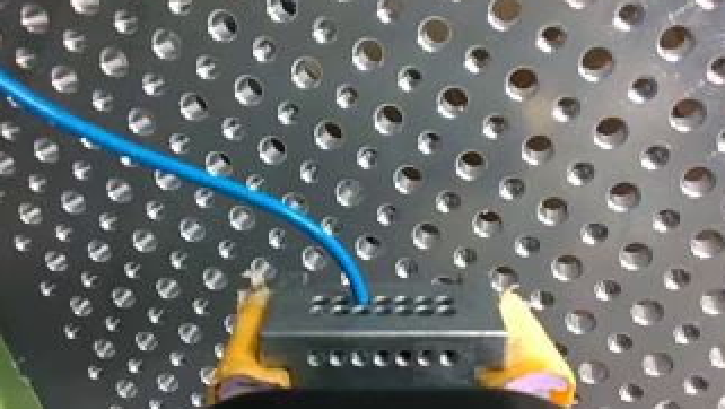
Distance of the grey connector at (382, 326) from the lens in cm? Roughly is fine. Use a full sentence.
The camera is separated from the grey connector at (382, 326) by 11 centimeters.
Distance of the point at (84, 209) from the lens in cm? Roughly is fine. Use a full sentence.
The camera is separated from the point at (84, 209) by 24 centimeters.
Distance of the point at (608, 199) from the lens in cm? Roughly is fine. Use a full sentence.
The camera is separated from the point at (608, 199) by 20 centimeters.
